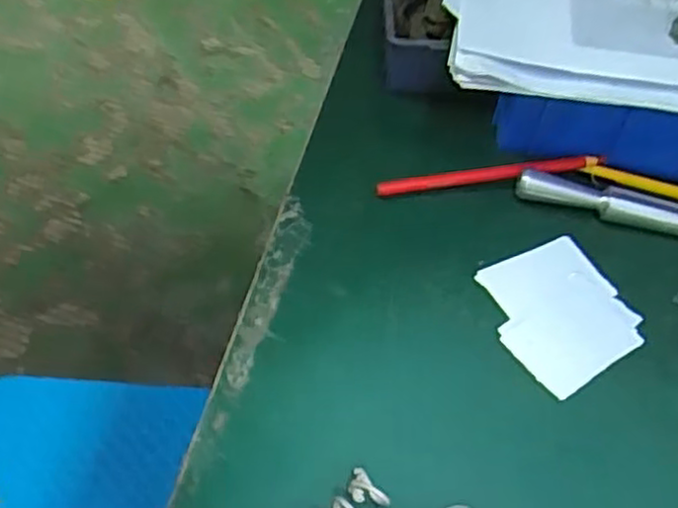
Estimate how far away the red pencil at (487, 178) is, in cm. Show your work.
Edges: (376, 190), (599, 159)
True span across the view ≈ 16.2 cm
Apparent span = √((599 - 376)² + (190 - 159)²) = 225 px
Focal length ≈ 720 px
Distance = focal length × true span / apparent span = 720 × 16.2 / 225 = 51.8 cm
